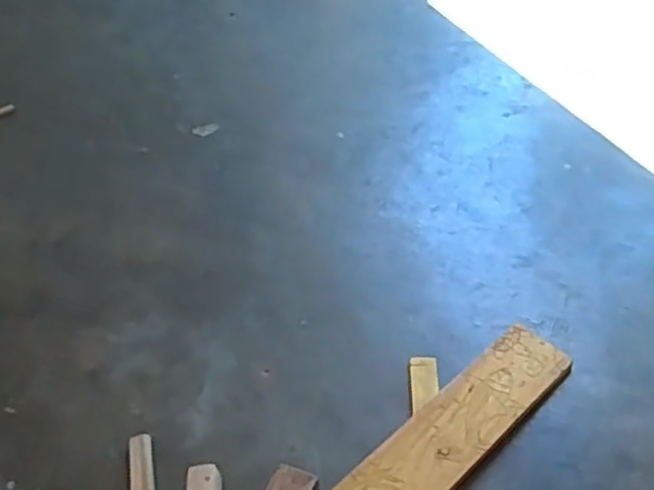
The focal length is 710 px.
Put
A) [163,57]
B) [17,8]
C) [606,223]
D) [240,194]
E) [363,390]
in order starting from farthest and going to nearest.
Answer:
[17,8], [163,57], [240,194], [606,223], [363,390]

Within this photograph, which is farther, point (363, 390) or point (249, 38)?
point (249, 38)

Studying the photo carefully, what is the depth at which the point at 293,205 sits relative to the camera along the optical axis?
4.719 ft

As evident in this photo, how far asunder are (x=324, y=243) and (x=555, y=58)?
1.224 metres

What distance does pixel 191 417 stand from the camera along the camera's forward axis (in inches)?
42.30

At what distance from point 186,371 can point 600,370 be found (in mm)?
654

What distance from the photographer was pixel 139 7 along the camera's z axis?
6.539 ft

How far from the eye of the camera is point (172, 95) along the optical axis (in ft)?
5.540

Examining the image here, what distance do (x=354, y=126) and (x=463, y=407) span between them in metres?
0.799

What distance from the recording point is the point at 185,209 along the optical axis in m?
1.425

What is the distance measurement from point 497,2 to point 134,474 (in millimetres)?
1643

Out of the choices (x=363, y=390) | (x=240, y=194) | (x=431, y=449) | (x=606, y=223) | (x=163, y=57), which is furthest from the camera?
(x=163, y=57)

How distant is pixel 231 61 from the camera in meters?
1.812

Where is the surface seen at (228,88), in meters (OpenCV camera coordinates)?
(-0.221, -0.363, 1.723)

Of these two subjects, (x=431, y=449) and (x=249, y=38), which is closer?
(x=431, y=449)

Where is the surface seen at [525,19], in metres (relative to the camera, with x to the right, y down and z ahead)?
(0.589, -0.665, 2.068)

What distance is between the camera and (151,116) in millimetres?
1639

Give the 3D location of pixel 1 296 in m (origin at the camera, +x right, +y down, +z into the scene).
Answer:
(-0.543, 0.090, 1.283)

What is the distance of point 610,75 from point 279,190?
1.225 m

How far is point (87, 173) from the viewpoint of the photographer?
1.511 meters

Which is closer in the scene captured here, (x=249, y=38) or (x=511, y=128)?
(x=511, y=128)

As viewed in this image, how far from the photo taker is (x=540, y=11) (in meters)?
2.118

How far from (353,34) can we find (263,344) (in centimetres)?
104.8
